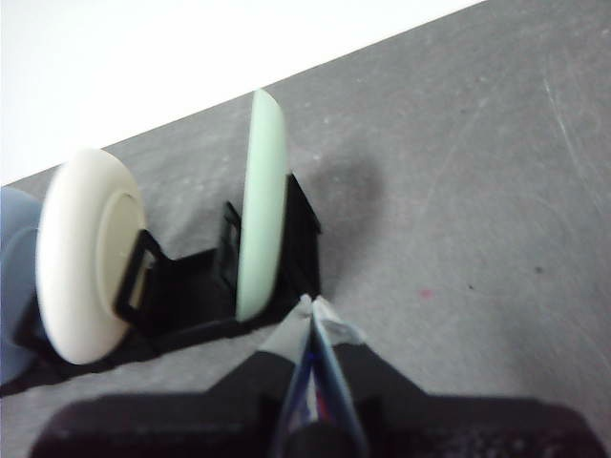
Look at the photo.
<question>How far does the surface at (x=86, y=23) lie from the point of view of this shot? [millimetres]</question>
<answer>705</answer>
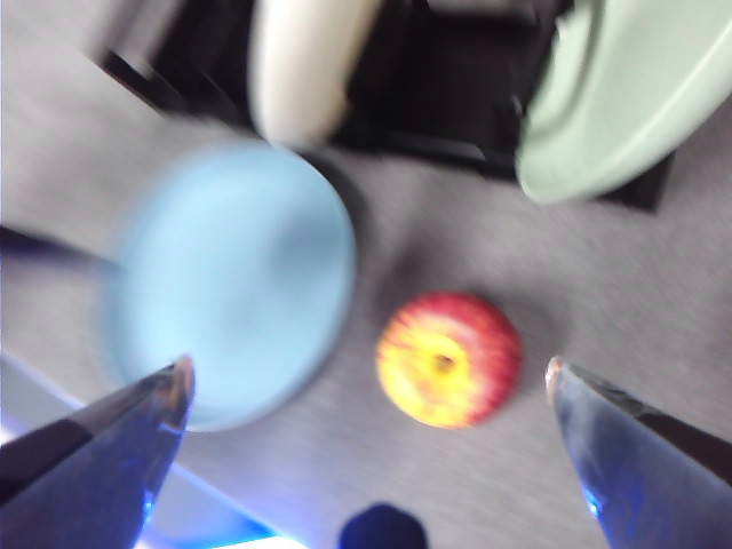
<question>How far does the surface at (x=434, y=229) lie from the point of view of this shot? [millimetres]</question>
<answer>332</answer>
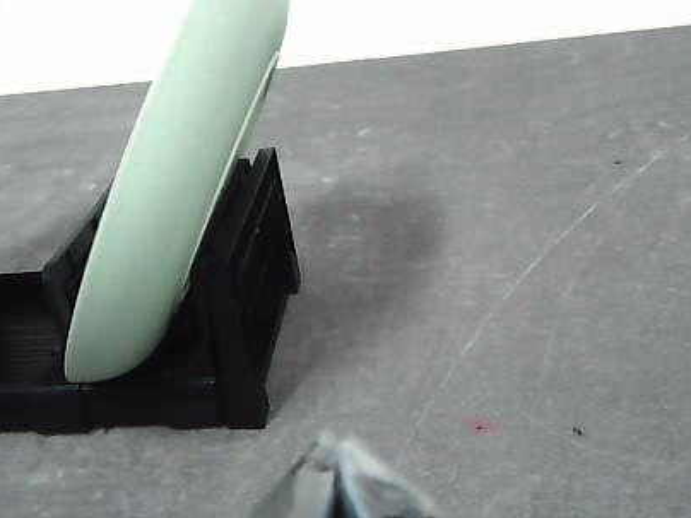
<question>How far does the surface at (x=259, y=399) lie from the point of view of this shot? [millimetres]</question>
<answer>316</answer>
